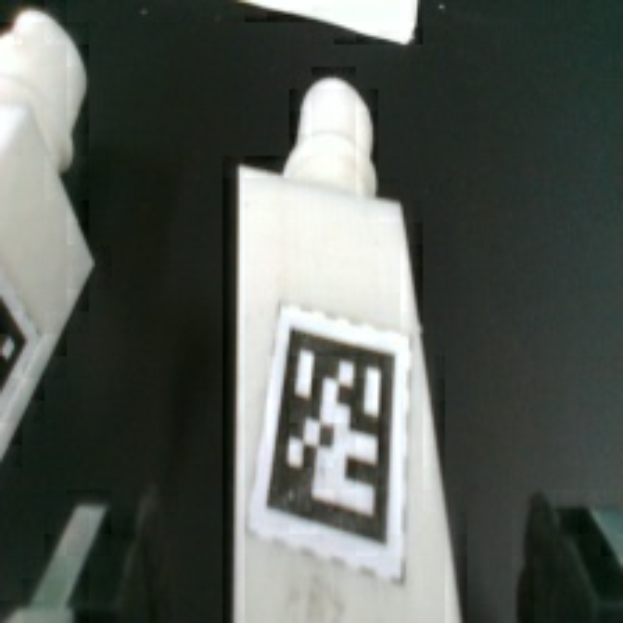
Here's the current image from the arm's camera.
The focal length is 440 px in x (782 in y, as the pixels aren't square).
What's the z-distance of the white leg block at (329, 390) from the camera? (in millimeters) No need to be exact.
Answer:
Relative to the camera, the white leg block at (329, 390) sits at a depth of 79 millimetres.
Give me the range from the camera to the surface at (179, 229). (in millimeters) No need to be exact.
Answer:
Relative to the camera, the surface at (179, 229) sits at a depth of 135 millimetres.
depth of the surface at (151, 321)
(in millimeters) No need to be exact.
Answer:
The estimated depth of the surface at (151, 321) from the camera is 124 millimetres.
From the surface at (585, 451), how far is the white leg block at (329, 390)? (in millimeters) No need to be exact.
Answer:
The surface at (585, 451) and the white leg block at (329, 390) are 74 millimetres apart.
Can you tell how much farther the camera is from the surface at (585, 451) than from the surface at (246, 496)? (in millimeters) No need to be exact.
Answer:
How much farther the surface at (585, 451) is than the surface at (246, 496) from the camera: 38 millimetres.
